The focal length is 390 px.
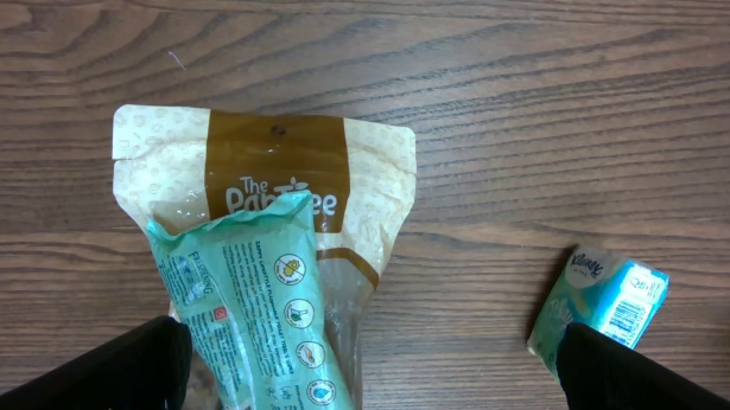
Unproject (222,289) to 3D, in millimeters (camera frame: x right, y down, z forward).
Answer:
(-61, 36, 165)

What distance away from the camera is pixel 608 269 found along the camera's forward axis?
198 millimetres

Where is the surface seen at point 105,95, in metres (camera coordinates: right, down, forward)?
(-0.144, -0.061, 0.213)

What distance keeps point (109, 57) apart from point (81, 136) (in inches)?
1.84

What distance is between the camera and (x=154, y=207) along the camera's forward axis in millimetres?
182

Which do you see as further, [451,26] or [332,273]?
[451,26]

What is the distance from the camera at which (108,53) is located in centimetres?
21.1

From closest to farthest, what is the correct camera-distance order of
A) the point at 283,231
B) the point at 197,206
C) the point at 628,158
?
the point at 283,231 < the point at 197,206 < the point at 628,158

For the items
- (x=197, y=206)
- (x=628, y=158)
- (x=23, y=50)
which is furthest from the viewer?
(x=628, y=158)

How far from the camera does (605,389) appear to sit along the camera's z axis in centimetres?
7.8

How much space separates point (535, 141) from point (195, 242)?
0.197 meters

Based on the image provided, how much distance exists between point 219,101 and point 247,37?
0.129 ft

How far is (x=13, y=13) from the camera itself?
206 millimetres

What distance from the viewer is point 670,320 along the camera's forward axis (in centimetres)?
25.1

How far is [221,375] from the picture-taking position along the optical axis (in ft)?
0.566

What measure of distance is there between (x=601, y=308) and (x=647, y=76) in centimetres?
14.9

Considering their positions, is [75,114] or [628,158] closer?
[75,114]

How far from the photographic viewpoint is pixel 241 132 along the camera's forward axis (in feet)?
0.634

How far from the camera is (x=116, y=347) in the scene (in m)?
0.075

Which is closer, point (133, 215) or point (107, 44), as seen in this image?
point (133, 215)

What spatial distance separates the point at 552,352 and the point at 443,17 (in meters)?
0.205

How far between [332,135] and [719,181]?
0.251 metres

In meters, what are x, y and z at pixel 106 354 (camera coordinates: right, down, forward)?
(-0.048, 0.028, 0.072)
